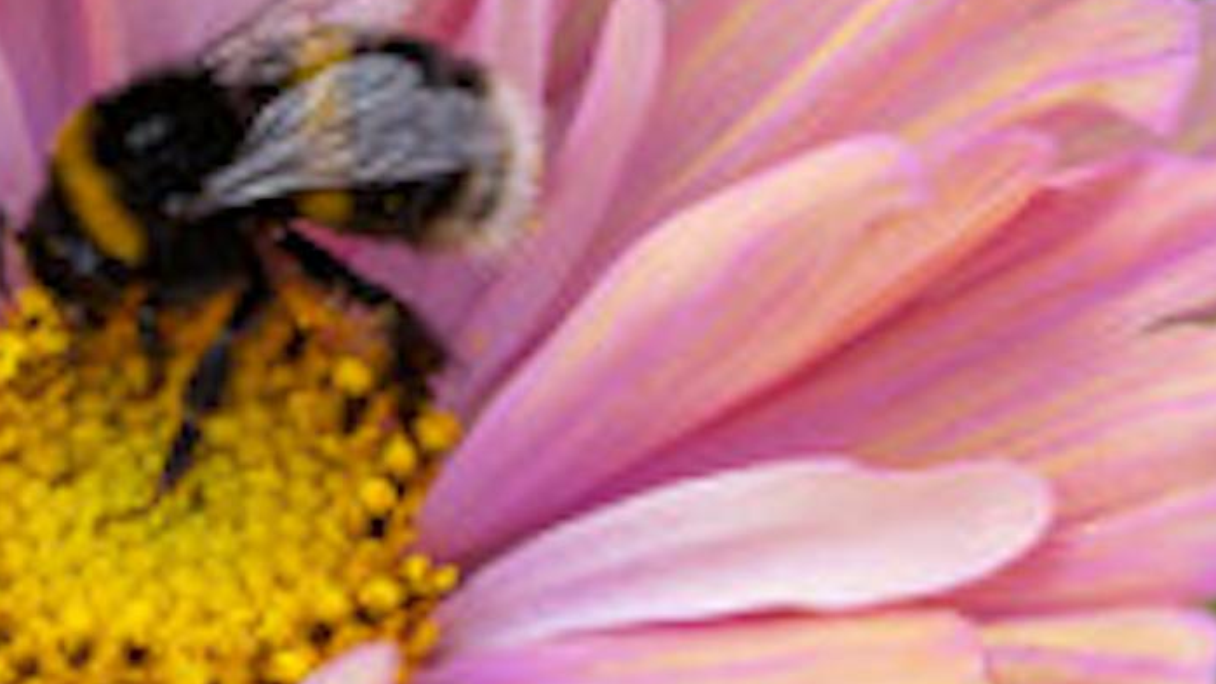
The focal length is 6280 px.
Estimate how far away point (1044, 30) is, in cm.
17.3
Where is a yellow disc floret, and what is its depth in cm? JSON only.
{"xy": [136, 549], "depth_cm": 18.5}
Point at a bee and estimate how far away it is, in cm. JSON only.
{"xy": [287, 176], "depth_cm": 18.4}
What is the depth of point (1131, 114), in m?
0.169
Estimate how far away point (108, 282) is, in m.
0.188
